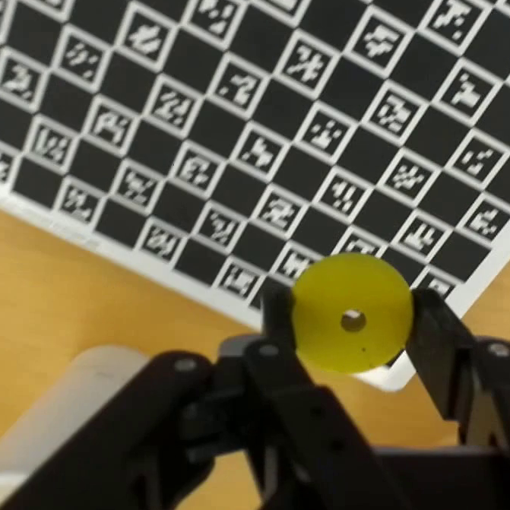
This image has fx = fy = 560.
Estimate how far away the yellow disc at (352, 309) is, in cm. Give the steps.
Actual span: about 3.6 cm
Edge pixels: (352, 254), (352, 372)
Apparent span = 372 - 254 = 118 px
Distance = focal length * actual span / apparent span = 560 * 3.6 / 118 = 17.1 cm
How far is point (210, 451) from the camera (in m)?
0.119
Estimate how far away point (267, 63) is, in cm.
22.0
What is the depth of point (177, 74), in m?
0.224
